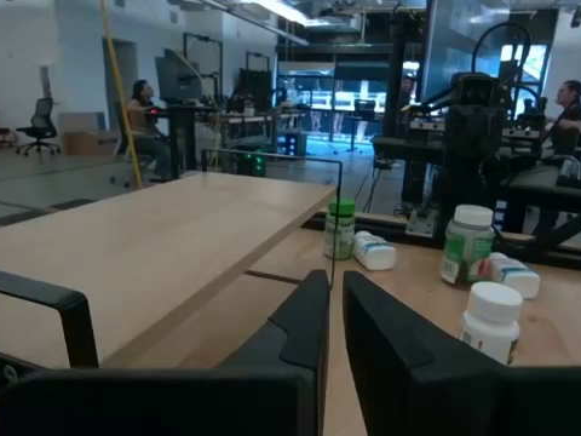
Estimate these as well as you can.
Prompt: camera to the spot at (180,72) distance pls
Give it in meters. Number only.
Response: 4.28

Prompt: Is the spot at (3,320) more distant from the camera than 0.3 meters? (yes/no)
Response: no

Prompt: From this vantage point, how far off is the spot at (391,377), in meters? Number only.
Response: 0.06

